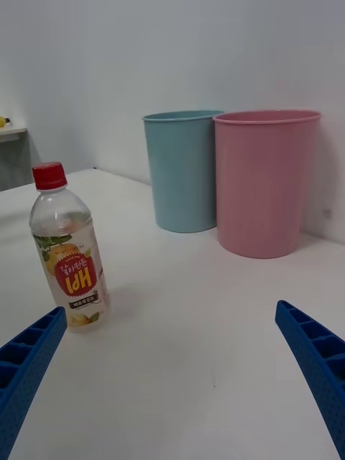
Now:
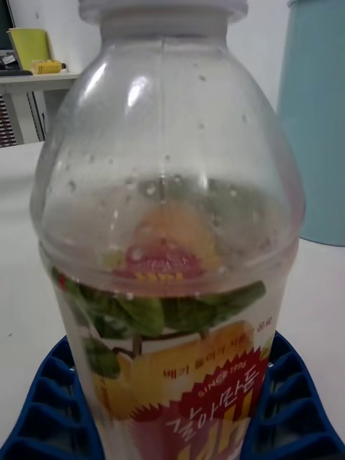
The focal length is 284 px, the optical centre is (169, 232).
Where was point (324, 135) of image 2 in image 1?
[166, 179]
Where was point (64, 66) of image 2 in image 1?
[8, 120]
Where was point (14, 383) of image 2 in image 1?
[27, 306]
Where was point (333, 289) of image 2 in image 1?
[178, 252]
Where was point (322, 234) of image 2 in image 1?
[180, 228]
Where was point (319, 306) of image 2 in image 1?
[169, 259]
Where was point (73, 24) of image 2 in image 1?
[15, 89]
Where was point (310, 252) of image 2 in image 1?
[173, 238]
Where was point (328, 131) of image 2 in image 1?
[167, 177]
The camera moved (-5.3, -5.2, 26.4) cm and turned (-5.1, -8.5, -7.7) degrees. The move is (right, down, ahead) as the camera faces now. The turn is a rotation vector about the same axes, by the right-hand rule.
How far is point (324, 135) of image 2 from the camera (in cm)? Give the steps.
Same point in image 1: (166, 179)
Lens distortion: small
Without the rotation = (166, 179) rotated by (5.1, 8.5, 7.7) degrees = (218, 155)
Shift in x = 218 − 324 = -106 px
Pixels from centre = 218 − 169 = 49 px
Depth = (focal length × move right − pixels from centre × move ahead) ÷ shift = (284 × (-5.3) − 49 × 26.4) ÷ (-106) = (-1505.2 − 1293.6) ÷ (-106) = -2798.8 ÷ (-106) = 26.4 cm
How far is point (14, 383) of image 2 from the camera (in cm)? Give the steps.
Same point in image 1: (27, 306)
Lens distortion: too large to triangulate
Depth by eye ≈ 18.3 cm
